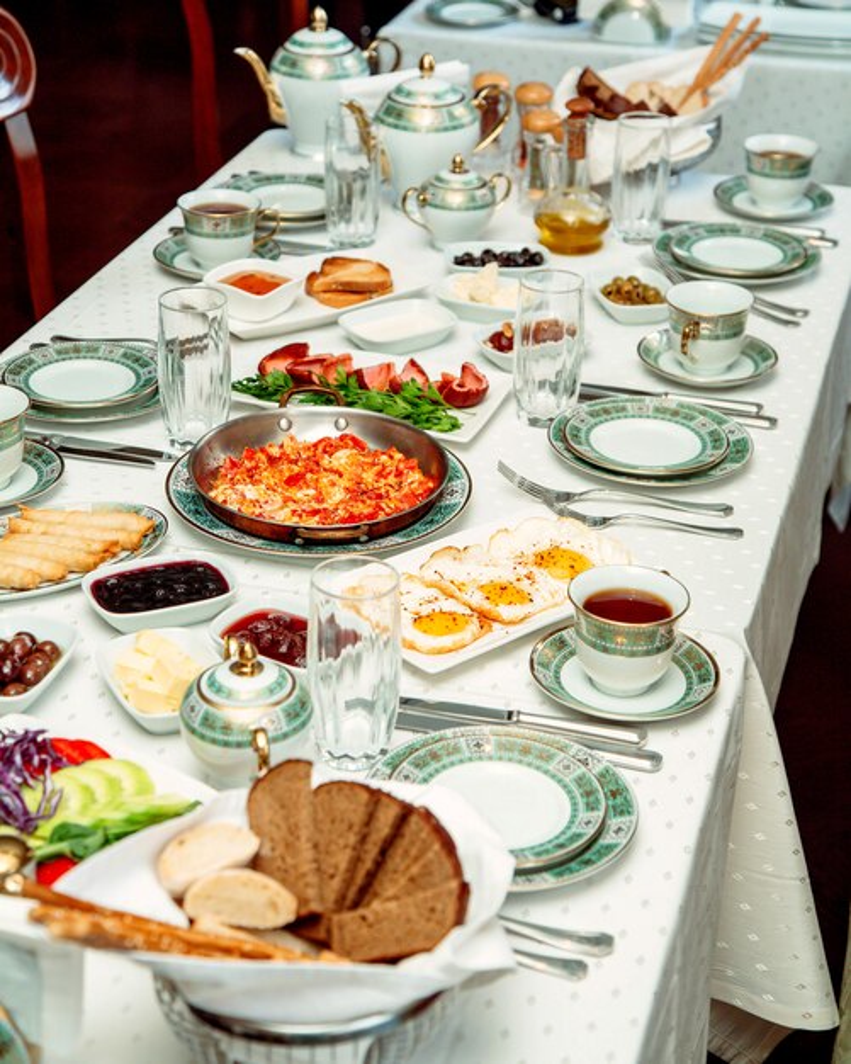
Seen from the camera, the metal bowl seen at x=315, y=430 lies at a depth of 2.26 metres.
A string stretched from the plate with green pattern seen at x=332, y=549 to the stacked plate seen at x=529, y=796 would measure 0.39 metres.
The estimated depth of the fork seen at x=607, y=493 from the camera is 2.22 metres.
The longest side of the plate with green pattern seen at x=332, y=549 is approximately 0.25 metres.
